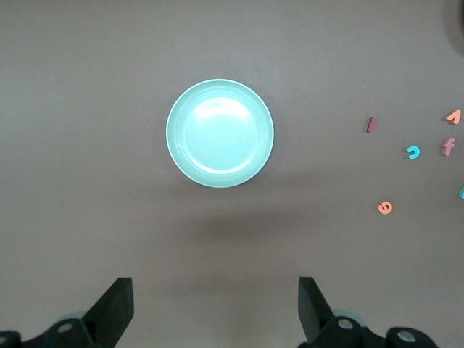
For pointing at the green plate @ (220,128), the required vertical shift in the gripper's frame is up.
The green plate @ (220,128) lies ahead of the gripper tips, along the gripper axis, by 37.9 cm.
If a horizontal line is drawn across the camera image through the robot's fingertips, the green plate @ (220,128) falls above it.
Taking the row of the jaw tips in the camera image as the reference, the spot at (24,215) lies above it.
